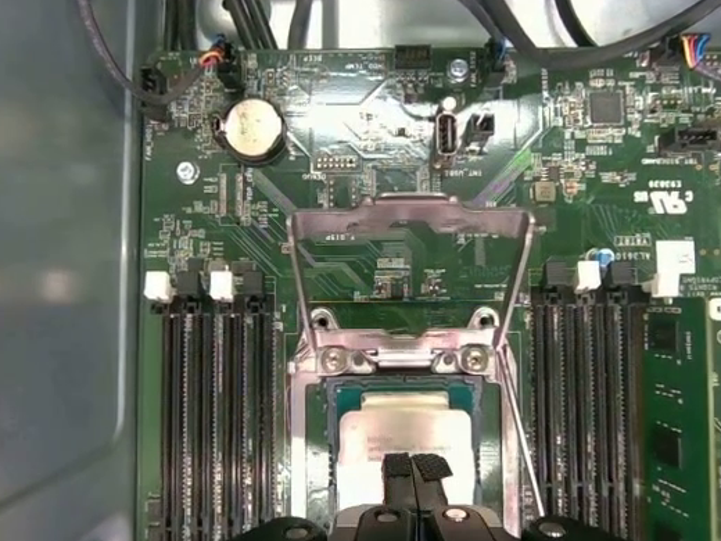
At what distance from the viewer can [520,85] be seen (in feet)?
0.627

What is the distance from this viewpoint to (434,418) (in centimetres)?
17.7

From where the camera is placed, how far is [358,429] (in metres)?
0.178

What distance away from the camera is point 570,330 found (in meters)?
0.182

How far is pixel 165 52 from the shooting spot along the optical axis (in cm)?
19.7

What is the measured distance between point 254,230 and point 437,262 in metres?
0.064

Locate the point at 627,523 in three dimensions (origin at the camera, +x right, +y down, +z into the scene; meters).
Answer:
(0.088, 0.084, 0.177)

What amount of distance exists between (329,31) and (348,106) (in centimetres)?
3.9

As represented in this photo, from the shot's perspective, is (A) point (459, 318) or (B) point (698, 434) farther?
(A) point (459, 318)

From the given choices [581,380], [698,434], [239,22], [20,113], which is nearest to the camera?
[20,113]

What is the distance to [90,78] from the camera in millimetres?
165

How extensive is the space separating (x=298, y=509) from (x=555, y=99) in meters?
0.166

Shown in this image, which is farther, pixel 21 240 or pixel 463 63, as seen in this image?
pixel 463 63

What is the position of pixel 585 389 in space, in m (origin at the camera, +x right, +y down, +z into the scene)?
(0.075, 0.040, 0.181)

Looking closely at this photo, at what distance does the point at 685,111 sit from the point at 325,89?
12.7 centimetres

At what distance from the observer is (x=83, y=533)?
6.30 inches

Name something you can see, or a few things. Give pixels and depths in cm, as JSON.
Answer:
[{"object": "cpu cover", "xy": [409, 217], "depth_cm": 13.2}, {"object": "round coin battery", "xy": [253, 131], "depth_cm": 18.7}]

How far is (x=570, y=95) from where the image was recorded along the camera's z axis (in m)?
0.190
